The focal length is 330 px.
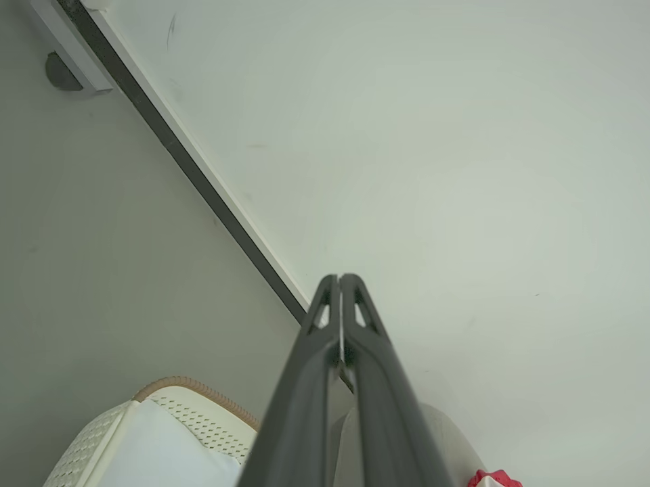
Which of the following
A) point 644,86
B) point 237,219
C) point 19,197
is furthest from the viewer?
point 237,219

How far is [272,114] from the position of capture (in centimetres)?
67.1

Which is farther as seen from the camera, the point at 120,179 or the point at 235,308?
the point at 235,308

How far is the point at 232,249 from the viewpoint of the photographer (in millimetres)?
808

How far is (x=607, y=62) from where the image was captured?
0.53 meters

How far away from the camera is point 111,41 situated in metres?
0.64

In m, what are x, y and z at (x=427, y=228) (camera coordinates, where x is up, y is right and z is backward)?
(0.032, 0.227, -0.727)

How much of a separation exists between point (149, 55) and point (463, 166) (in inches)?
25.93

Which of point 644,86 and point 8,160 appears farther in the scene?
point 644,86

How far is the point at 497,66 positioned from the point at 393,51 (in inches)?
7.20

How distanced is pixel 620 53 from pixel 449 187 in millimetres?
344

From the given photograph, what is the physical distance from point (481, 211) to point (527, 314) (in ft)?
1.01

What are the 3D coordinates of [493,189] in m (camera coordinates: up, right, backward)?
(0.109, 0.343, -0.662)

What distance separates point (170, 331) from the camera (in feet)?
1.89

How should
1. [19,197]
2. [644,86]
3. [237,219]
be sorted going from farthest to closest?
[237,219]
[644,86]
[19,197]

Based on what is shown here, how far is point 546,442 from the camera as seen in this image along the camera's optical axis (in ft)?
3.21

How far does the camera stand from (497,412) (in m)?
0.95

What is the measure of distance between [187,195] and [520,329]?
86.6cm

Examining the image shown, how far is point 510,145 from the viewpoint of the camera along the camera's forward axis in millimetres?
619

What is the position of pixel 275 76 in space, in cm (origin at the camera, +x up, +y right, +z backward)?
(31.7, -9.4, -63.7)

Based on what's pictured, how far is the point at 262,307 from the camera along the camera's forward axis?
0.82 metres

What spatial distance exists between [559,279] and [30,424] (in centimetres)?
95.9
